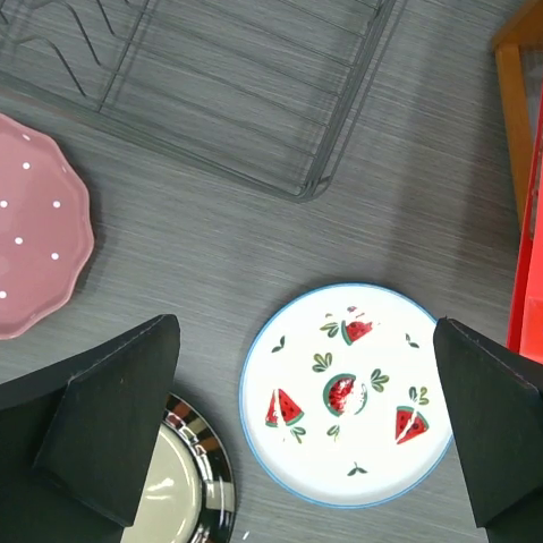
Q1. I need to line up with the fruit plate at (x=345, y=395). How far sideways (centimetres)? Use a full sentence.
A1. The horizontal offset in the image from the tool tip to the fruit plate at (x=345, y=395) is 3.3 cm to the right.

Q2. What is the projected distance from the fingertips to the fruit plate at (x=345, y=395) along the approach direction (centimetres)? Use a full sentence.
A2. In the pointing direction, the distance still to close between the jaws and the fruit plate at (x=345, y=395) is 9.6 cm.

